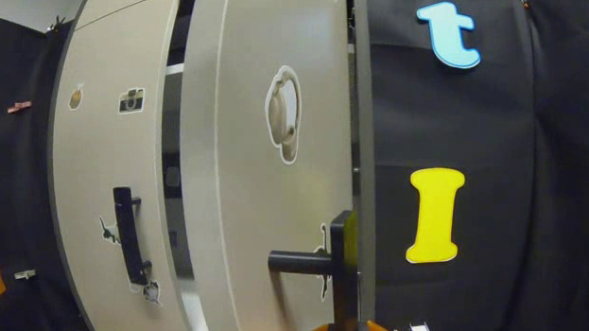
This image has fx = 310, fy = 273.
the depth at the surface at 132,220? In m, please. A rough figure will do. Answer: 0.11 m
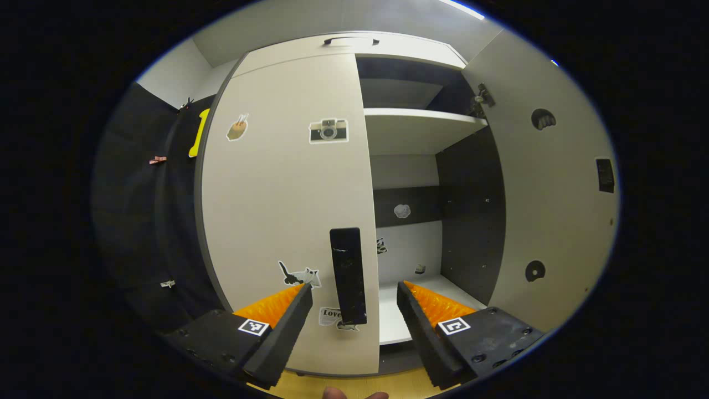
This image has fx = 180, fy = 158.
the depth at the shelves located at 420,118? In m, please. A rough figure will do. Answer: 0.26 m
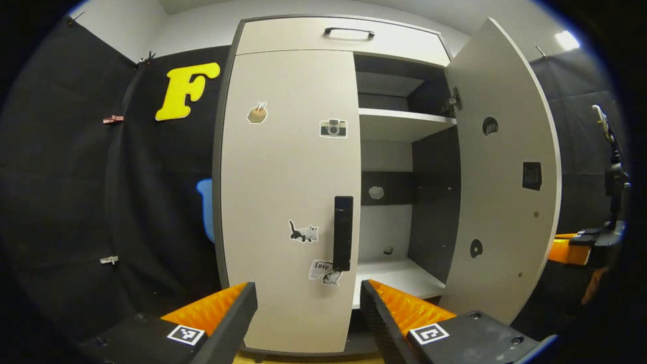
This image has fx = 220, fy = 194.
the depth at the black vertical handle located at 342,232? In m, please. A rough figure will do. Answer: 0.33 m
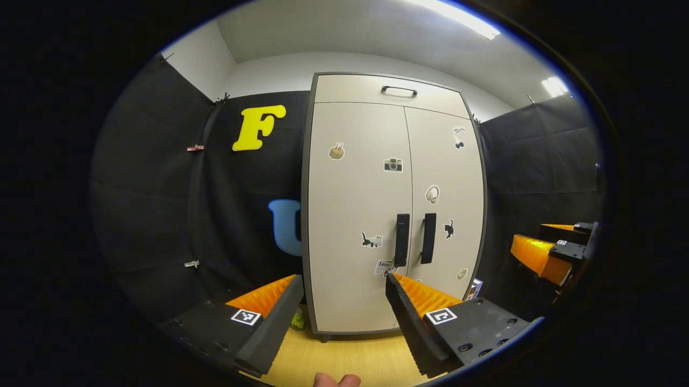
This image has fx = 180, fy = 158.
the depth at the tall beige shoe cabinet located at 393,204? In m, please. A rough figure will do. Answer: 0.40 m
